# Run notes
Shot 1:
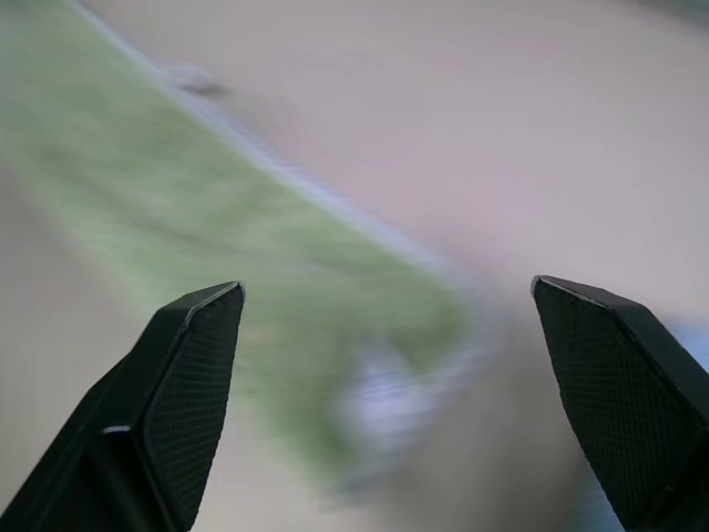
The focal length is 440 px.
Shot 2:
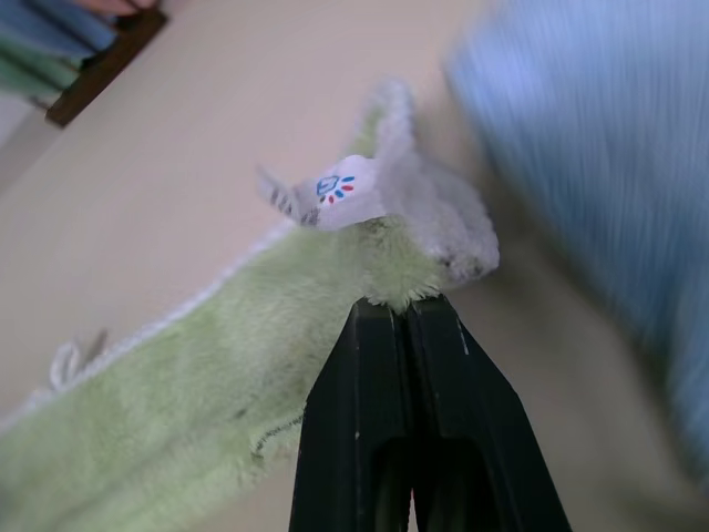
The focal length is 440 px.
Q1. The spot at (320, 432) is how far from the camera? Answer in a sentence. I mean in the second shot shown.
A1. It's 6.1 centimetres away.

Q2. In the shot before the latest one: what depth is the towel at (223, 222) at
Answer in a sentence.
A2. The depth is 22.5 centimetres.

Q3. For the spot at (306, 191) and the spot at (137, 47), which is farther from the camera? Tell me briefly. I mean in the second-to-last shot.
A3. The spot at (137, 47).

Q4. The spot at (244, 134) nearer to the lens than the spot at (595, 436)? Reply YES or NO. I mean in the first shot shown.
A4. NO

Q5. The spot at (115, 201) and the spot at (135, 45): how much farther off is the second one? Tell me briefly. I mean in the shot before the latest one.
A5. Looks like 10.0 centimetres.

